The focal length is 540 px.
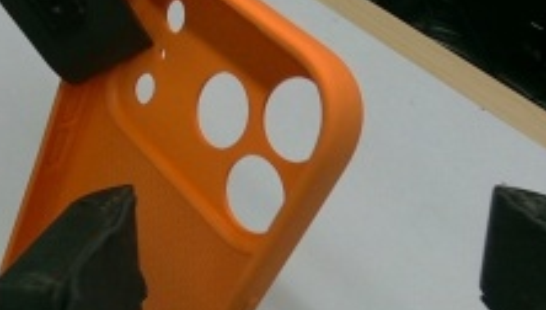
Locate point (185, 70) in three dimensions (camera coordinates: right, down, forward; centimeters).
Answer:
(-2.0, -2.0, 12.6)

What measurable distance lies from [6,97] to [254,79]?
0.773 feet

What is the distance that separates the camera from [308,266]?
261 mm

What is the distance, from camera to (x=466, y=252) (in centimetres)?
29.5

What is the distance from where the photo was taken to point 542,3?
176.5cm

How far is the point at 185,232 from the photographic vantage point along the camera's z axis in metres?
0.126

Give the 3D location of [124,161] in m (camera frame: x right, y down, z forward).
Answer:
(-0.038, 0.002, 0.137)

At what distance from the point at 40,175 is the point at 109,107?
0.031m

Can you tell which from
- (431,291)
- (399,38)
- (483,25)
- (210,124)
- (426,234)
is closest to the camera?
(431,291)

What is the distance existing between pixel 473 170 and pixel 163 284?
0.899ft

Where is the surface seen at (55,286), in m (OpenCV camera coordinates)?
(-0.026, 0.016, 0.063)

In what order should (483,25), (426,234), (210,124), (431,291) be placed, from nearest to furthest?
(431,291), (426,234), (210,124), (483,25)

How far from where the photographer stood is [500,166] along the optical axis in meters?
0.363

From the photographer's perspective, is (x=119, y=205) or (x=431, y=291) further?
(x=431, y=291)

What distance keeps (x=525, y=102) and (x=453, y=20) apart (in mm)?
1652

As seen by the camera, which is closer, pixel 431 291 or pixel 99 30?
pixel 99 30

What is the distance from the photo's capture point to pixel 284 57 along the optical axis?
10.7cm

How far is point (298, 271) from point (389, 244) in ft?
0.189

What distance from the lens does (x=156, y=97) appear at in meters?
0.131

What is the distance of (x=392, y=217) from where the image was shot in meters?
0.302

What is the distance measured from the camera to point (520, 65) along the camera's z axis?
1910 mm

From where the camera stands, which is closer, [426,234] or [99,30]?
[99,30]
